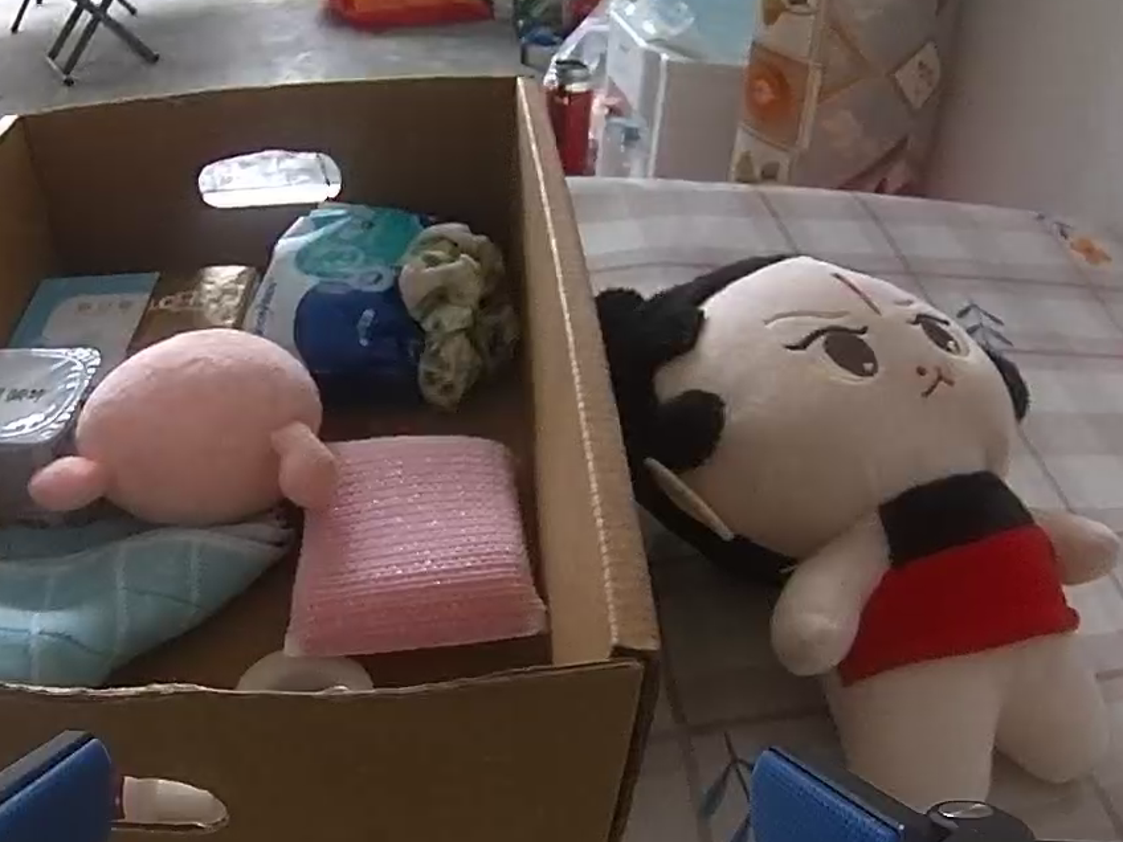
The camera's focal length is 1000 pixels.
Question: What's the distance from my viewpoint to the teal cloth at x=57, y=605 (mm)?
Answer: The teal cloth at x=57, y=605 is at a depth of 315 mm.

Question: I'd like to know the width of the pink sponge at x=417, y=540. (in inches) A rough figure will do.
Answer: A grasp on the pink sponge at x=417, y=540 requires a jaw opening of about 3 in.

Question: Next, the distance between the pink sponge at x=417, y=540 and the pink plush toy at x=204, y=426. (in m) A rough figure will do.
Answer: The distance separating the pink sponge at x=417, y=540 and the pink plush toy at x=204, y=426 is roughly 0.08 m.

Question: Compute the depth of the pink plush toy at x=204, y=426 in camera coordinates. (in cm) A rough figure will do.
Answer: The pink plush toy at x=204, y=426 is at a depth of 34 cm.

